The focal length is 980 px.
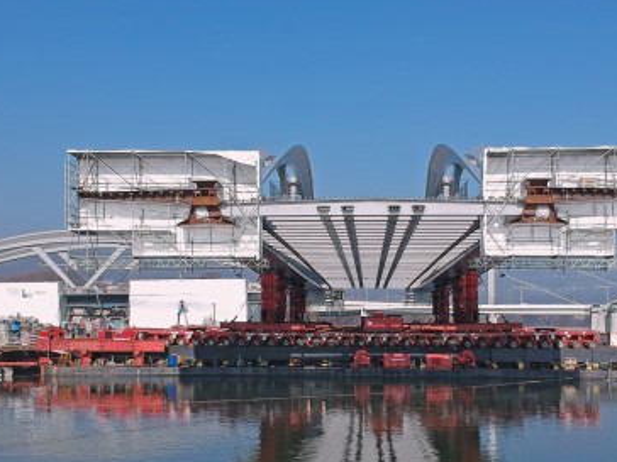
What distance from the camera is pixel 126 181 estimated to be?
123ft

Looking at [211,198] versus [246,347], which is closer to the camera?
[211,198]

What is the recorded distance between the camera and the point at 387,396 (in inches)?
1836

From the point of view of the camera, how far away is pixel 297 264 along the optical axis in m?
67.7

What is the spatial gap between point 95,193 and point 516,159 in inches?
623

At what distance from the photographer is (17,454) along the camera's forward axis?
3050 centimetres

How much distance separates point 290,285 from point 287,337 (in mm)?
18376

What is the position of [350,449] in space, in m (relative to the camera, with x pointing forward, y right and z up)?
(30.63, 1.31, -6.90)

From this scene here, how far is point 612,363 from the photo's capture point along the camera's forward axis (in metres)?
58.1

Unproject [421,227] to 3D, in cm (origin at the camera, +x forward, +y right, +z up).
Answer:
(4665, 537, 15)

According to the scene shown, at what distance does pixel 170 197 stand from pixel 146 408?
11.0 meters

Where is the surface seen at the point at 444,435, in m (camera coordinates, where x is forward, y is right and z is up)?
(33.78, 4.76, -7.15)

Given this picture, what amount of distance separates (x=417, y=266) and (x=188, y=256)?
34945 millimetres

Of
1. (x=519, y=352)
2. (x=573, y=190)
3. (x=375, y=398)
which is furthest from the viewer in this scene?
(x=519, y=352)

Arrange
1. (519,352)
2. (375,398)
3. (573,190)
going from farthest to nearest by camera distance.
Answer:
(519,352) > (375,398) > (573,190)

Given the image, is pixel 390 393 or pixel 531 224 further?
pixel 390 393

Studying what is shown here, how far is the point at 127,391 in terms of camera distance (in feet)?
169

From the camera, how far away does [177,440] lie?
33224 mm

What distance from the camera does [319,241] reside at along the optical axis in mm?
53349

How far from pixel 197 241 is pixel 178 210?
4.63 feet

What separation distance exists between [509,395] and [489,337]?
31.2 ft

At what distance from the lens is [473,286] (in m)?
61.2

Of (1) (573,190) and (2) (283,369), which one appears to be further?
(2) (283,369)
